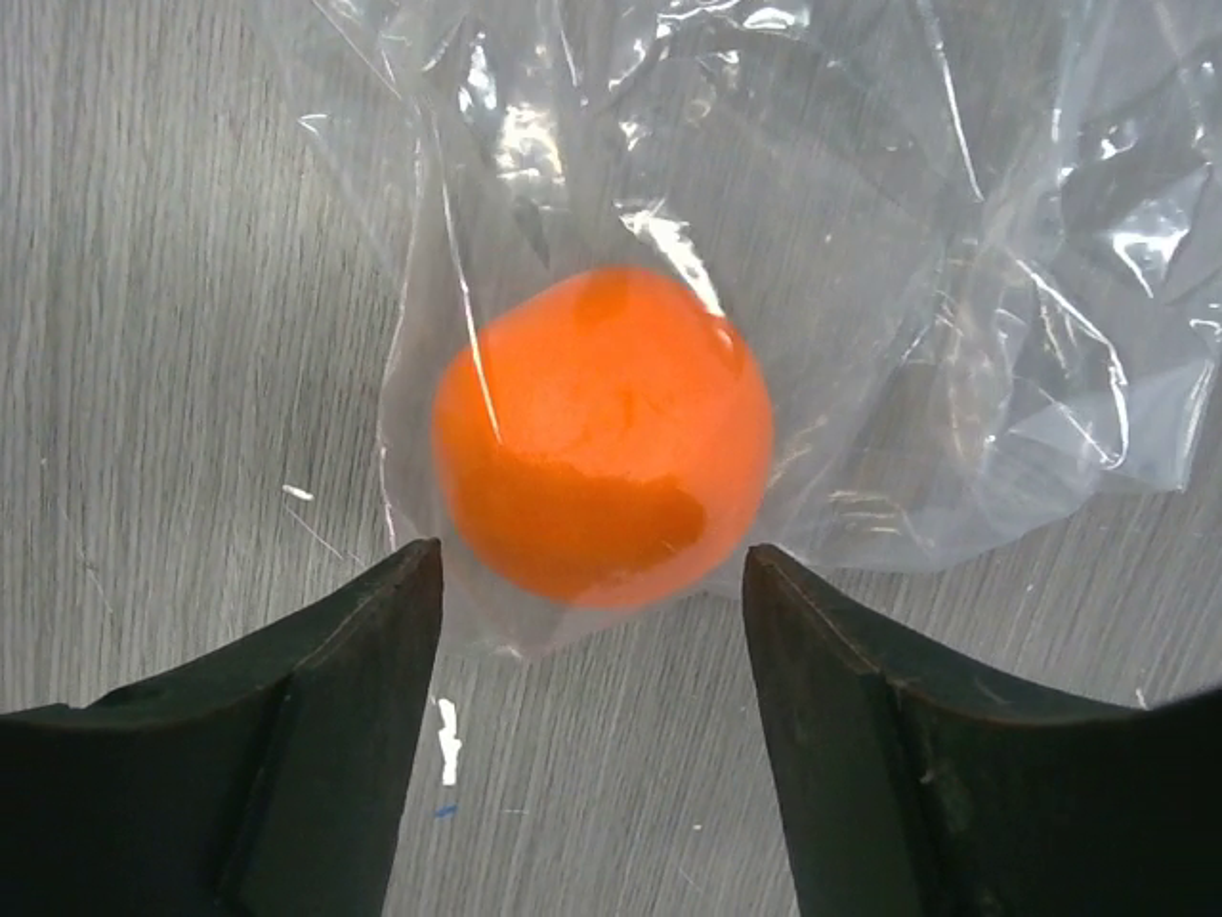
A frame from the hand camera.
Do you know how wide the orange fruit is? Reply in plain English.
=> In reality, the orange fruit is 71 millimetres wide.
